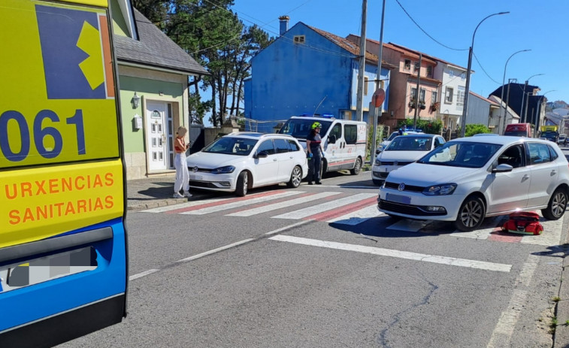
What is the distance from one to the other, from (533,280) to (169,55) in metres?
13.6

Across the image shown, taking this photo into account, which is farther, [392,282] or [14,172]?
[392,282]

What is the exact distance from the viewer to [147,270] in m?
5.20

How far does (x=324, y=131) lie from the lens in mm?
15047

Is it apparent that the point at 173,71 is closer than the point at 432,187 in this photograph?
No

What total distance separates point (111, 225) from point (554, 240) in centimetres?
700

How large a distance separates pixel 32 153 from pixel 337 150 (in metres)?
13.7

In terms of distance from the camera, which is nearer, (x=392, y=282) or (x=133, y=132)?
(x=392, y=282)

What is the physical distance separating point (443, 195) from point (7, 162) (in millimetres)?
6245

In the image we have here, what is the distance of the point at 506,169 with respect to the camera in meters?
7.19

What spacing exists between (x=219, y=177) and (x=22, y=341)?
8.30 m

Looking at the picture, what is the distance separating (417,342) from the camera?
11.8 feet

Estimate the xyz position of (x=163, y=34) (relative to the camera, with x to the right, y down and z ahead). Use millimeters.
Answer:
(-4855, -5579, 16703)

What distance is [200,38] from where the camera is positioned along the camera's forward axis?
3350 centimetres

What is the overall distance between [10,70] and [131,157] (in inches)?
467

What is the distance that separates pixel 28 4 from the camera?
232 cm

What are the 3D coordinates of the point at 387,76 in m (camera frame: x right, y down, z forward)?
(9.26, -8.79, 37.44)

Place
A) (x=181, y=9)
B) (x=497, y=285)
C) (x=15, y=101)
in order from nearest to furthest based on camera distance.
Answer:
(x=15, y=101) < (x=497, y=285) < (x=181, y=9)

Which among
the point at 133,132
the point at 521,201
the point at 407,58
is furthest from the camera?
the point at 407,58

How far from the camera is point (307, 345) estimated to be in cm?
350

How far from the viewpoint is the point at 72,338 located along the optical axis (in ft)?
8.85

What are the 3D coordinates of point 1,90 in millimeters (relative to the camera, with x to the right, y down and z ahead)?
(-1514, -446, 2225)

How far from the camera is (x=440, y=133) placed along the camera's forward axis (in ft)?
133
